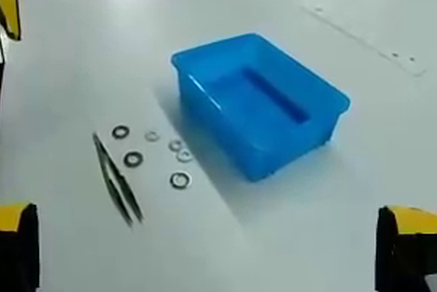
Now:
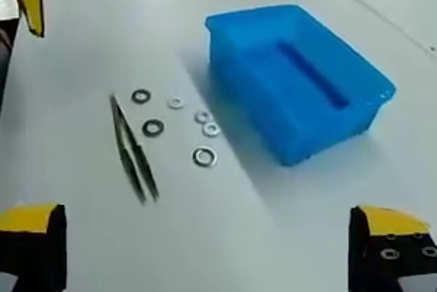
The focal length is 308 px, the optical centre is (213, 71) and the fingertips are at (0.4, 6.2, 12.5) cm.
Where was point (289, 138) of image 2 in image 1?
[254, 157]
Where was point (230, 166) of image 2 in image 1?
[203, 186]
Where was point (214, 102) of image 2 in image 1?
[185, 131]
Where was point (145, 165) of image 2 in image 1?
[128, 192]
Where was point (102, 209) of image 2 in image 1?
[92, 233]
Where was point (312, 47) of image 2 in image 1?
[273, 71]
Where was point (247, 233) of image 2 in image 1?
[222, 244]
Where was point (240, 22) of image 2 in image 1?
[204, 56]
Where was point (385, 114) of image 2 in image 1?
[344, 124]
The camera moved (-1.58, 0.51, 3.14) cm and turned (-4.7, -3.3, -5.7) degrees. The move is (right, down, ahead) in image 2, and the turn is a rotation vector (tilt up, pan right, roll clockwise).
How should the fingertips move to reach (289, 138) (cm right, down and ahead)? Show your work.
In image 1: (254, 157)
Lens distortion: too large to triangulate
Depth by eye ≈ 21.9 cm
Right of the camera ≈ 5.6 cm
Down from the camera ≈ 4.9 cm
Offset = (right, down, depth) - fingertips = (5.6, 4.9, 21.9) - (0.4, 6.2, 12.5) = (5.2, -1.3, 9.4) cm
Between the fingers? no
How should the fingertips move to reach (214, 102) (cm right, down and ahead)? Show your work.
In image 1: (185, 131)
Lens distortion: small
With the camera's turn undone = (185, 131) rotated by (4.7, 3.3, 5.7) degrees = (199, 103)
Shift in x = 199 - 214 = -15 px
Pixels from centre = 199 - 213 = -14 px
Depth = (focal length * move right - pixels from centre * move ahead) / shift = (308 * (-1.58) - (-14) * 3.14) / (-15) = (-486.64 - (-43.96)) / (-15) = -442.68 / (-15) = 29.5 cm
Right of the camera = (x - centre x) * depth / focal length = (214 - 213) * 29.5 / 308 = 0.1 cm
Down from the camera = (y - centre y) * depth / focal length = (102 - 71) * 29.5 / 308 = 3.0 cm
Offset = (right, down, depth) - fingertips = (0.1, 3.0, 29.5) - (0.4, 6.2, 12.5) = (-0.3, -3.2, 17.0) cm
Between the fingers? no
